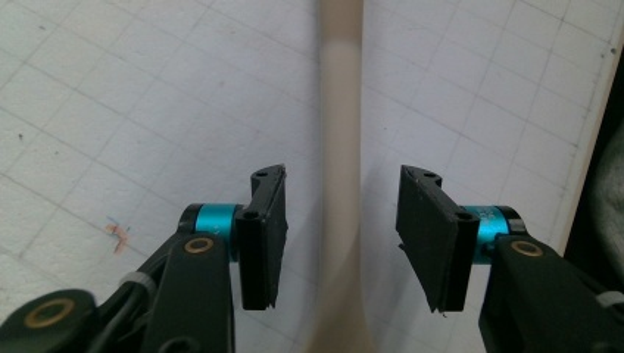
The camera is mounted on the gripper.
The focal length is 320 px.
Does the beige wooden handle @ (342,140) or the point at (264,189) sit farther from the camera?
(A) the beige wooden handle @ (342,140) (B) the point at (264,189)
A

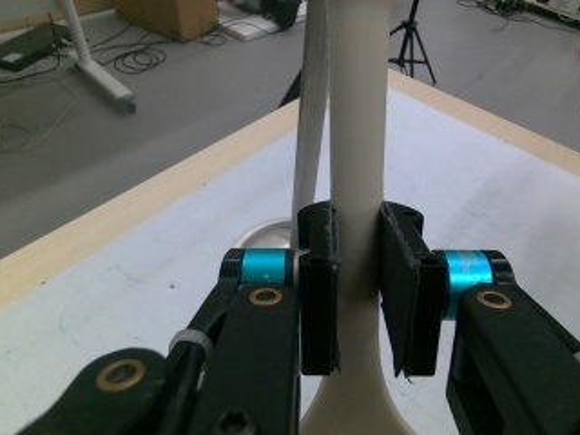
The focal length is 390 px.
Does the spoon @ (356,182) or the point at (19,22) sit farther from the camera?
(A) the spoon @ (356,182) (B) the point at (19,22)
B

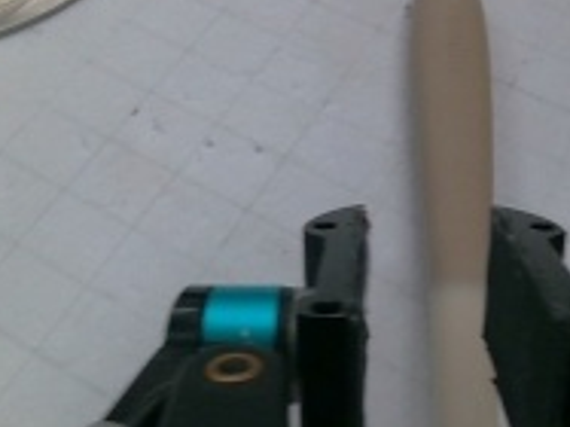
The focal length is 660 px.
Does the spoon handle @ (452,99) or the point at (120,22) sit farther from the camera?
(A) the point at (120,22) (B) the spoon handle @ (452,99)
A

